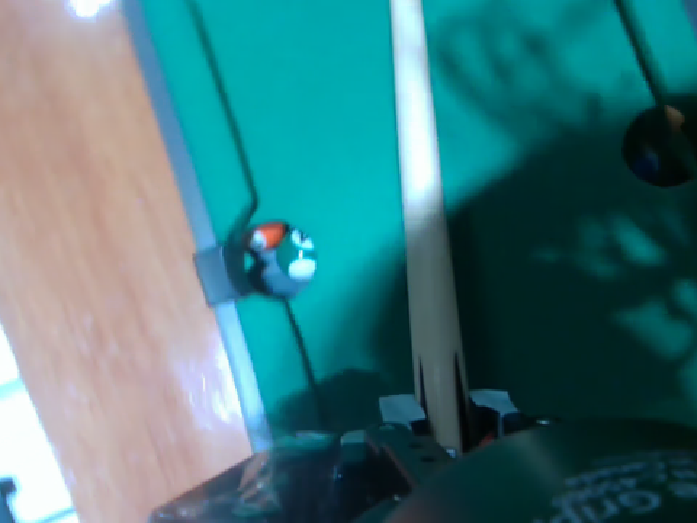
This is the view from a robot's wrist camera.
Between pixel [386, 148] and pixel [108, 262], which is at greater depth? Return JSON.
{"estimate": "pixel [108, 262]"}

Between pixel [498, 371] and pixel [92, 268], which is at greater depth? Return JSON.
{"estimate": "pixel [92, 268]"}

Between pixel [212, 228] and pixel [222, 401], which is at greater depth? Return JSON.
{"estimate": "pixel [222, 401]"}

From the camera, how far is pixel [249, 58] in inches? No need to be exact. Return JSON.
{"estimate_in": 11}

Give an estimate of the distance between pixel [249, 58] and pixel [212, 228]. Measure in inches. No need to be exact. Return JSON.
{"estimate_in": 3}

